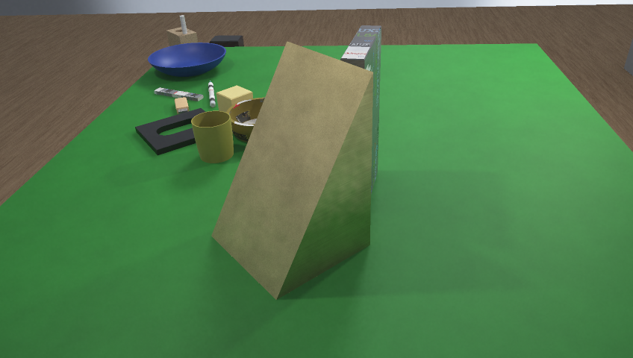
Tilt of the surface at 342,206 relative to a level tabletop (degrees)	90 deg
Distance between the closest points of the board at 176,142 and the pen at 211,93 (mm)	20 millimeters
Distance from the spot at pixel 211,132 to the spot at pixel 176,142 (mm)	89 millimeters
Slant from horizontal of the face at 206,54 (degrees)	41 deg
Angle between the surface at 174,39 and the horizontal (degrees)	90 deg
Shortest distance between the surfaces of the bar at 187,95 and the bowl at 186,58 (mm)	38 millimeters
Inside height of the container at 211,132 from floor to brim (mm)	46 millimeters
